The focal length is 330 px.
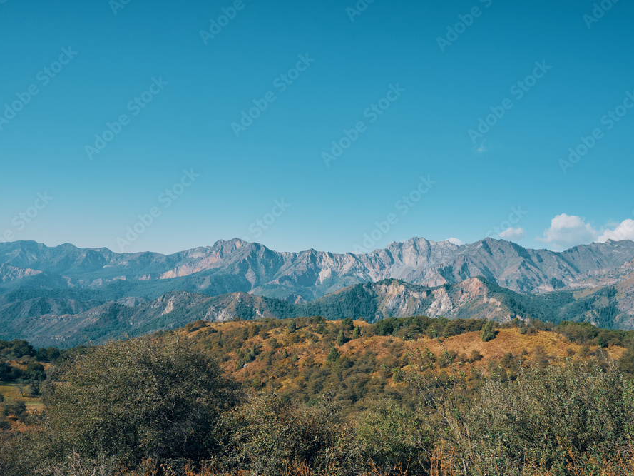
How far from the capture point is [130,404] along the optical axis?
69.0 ft

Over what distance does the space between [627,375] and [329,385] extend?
47.0m

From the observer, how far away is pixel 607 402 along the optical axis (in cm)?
1740

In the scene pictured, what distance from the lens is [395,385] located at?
61.9m

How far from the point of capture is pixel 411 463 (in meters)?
21.2

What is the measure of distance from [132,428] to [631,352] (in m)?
66.4

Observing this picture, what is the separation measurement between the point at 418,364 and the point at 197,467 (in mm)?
15163

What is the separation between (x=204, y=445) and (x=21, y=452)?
44.1 feet

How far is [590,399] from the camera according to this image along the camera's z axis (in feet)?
59.5

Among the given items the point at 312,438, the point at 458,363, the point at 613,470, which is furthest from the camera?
the point at 458,363

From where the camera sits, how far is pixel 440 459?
1629cm

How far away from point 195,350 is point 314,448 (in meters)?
12.9

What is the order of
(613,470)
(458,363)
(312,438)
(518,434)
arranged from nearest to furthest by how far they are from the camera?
(613,470) → (518,434) → (312,438) → (458,363)

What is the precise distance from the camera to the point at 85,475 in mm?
15352

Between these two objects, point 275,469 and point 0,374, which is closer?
point 275,469

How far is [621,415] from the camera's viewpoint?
1715 cm

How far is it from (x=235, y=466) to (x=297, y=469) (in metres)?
4.11

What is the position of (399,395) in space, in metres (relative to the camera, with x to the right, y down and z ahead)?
(14.10, 27.08, 55.58)

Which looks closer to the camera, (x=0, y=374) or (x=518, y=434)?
(x=518, y=434)

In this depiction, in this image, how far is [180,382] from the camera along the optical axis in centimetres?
2390

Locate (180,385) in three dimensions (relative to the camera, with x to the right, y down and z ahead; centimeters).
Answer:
(-997, 1080, 2348)

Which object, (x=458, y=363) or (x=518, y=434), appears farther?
(x=458, y=363)

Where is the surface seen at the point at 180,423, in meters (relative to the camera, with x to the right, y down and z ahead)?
(-9.09, 12.46, 21.52)
